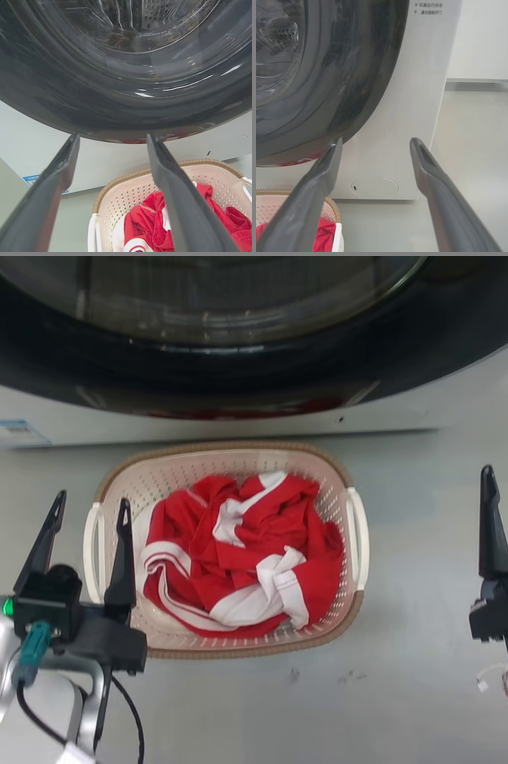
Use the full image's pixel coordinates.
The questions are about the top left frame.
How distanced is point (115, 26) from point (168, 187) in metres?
0.210

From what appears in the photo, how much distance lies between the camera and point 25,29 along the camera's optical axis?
15.7 cm

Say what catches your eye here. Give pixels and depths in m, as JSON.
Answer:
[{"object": "basket", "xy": [133, 195], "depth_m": 0.375}, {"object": "garment", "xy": [223, 213], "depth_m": 0.354}]

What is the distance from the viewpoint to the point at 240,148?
47.7cm

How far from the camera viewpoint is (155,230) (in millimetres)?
338

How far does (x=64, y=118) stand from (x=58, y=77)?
2.08 inches

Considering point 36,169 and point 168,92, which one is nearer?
point 168,92

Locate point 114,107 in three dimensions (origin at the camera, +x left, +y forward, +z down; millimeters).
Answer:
(15, 233, -25)

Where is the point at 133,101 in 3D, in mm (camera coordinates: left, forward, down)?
(-10, 237, -34)

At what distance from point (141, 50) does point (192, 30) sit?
78mm

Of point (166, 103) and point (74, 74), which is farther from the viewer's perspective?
point (166, 103)

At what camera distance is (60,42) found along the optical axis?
0.183 meters

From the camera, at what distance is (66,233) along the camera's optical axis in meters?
0.385

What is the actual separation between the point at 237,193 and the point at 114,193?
0.241 m

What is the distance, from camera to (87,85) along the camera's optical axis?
0.211 m

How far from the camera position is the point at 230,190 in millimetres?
352

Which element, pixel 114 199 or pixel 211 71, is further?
pixel 114 199

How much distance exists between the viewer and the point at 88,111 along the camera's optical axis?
0.734 feet
